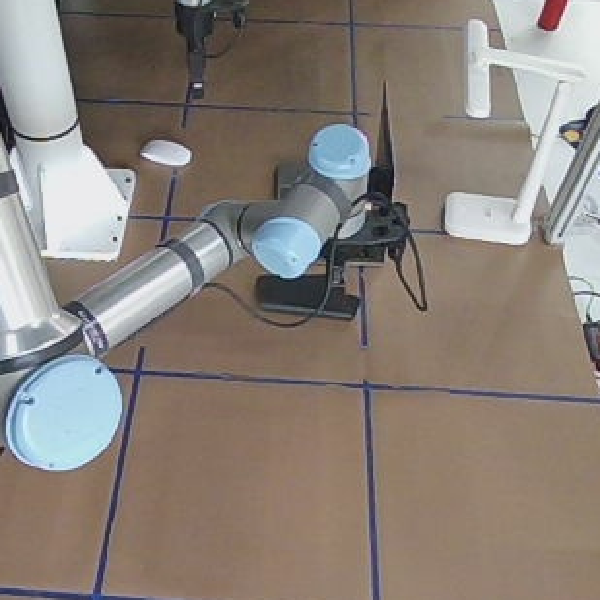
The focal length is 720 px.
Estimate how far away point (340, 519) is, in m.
1.096
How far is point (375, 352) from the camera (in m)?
1.284
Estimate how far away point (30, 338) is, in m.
0.665
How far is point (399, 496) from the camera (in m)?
1.117
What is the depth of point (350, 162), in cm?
87.6
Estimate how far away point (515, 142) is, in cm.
163.2
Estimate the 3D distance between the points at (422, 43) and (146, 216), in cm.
95.5
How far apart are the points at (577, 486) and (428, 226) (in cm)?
62.2
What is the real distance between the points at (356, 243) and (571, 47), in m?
1.536
